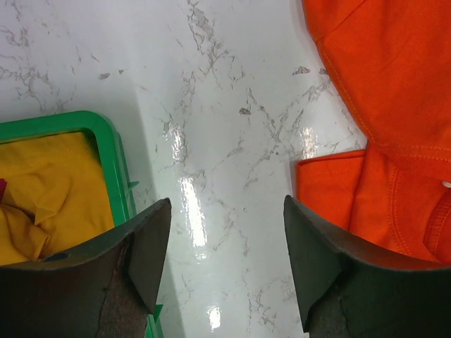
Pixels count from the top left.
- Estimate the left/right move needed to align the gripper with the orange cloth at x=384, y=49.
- right: 13.4 centimetres
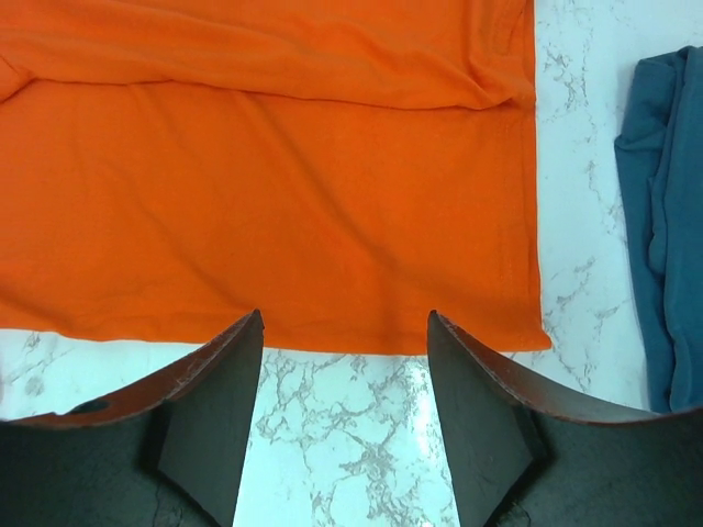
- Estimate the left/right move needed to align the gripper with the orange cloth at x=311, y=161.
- left: 2.4 centimetres
